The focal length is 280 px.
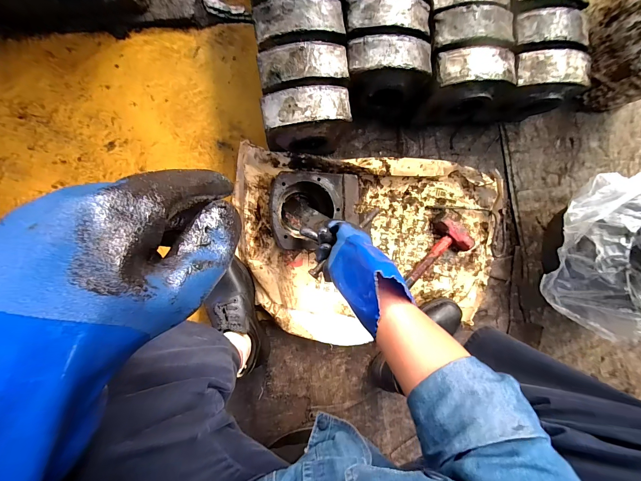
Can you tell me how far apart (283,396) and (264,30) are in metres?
0.747

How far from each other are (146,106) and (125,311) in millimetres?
639

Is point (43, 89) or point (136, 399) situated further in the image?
point (43, 89)

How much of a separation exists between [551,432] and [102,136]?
875mm

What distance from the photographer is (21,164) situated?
1.870 ft

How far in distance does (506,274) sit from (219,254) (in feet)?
2.523

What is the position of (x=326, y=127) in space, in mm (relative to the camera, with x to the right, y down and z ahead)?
(10, -199, 493)

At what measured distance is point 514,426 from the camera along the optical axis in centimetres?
23.5

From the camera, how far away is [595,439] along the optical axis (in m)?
0.288

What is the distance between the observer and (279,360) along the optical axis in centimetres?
66.5

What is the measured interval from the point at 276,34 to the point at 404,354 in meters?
0.518

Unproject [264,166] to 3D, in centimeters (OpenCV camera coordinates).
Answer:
(-12.0, -15.8, 60.3)

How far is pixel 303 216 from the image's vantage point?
553 millimetres

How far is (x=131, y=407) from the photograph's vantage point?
0.714 ft

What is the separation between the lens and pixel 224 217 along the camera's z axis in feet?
0.567

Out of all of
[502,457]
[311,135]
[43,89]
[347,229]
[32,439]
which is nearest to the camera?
[32,439]

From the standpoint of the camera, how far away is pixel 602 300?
1.910 ft

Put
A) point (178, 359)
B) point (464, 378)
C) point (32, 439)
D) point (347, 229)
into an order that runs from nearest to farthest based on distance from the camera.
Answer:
point (32, 439), point (464, 378), point (178, 359), point (347, 229)

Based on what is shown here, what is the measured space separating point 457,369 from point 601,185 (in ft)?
1.944

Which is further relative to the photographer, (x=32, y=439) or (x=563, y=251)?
(x=563, y=251)

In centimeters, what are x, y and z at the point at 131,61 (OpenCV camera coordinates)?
(-39.0, -37.0, 58.0)

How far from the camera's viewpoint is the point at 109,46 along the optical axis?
1.868 feet

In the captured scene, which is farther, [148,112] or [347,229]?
[148,112]
